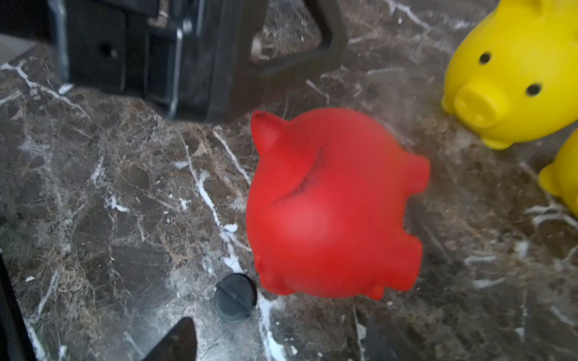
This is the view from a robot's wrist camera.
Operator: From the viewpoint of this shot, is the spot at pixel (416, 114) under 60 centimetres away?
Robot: yes
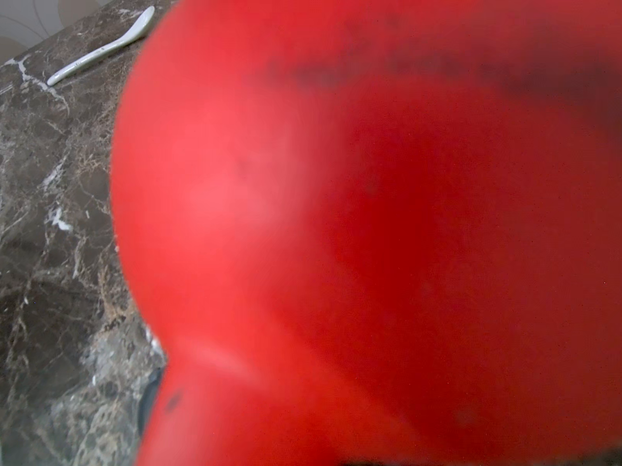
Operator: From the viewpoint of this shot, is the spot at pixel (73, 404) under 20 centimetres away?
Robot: yes
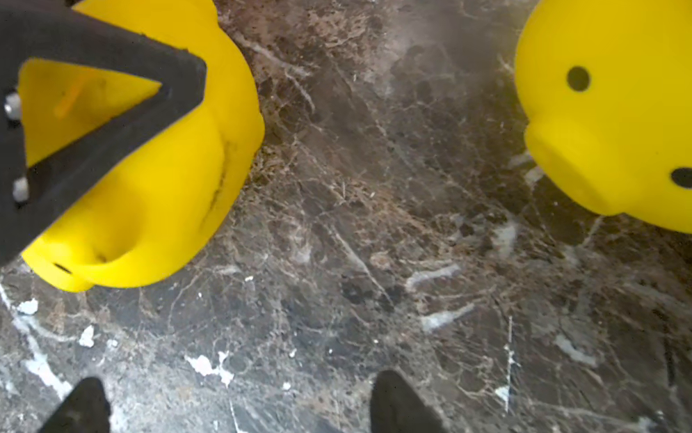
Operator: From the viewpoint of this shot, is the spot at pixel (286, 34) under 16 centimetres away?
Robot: no
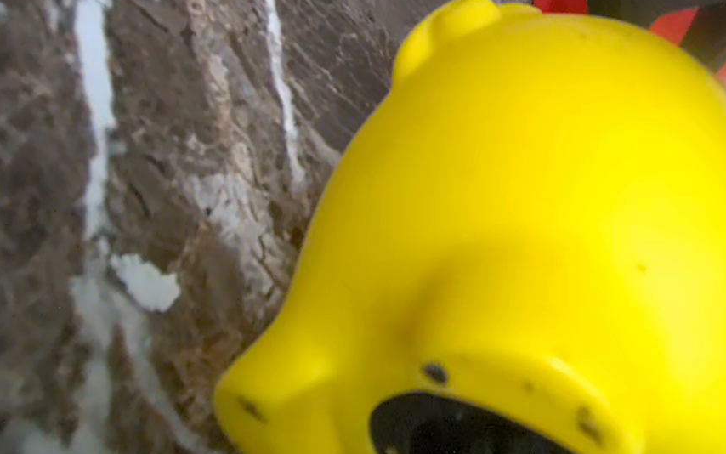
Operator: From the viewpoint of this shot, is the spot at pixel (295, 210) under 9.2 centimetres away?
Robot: no
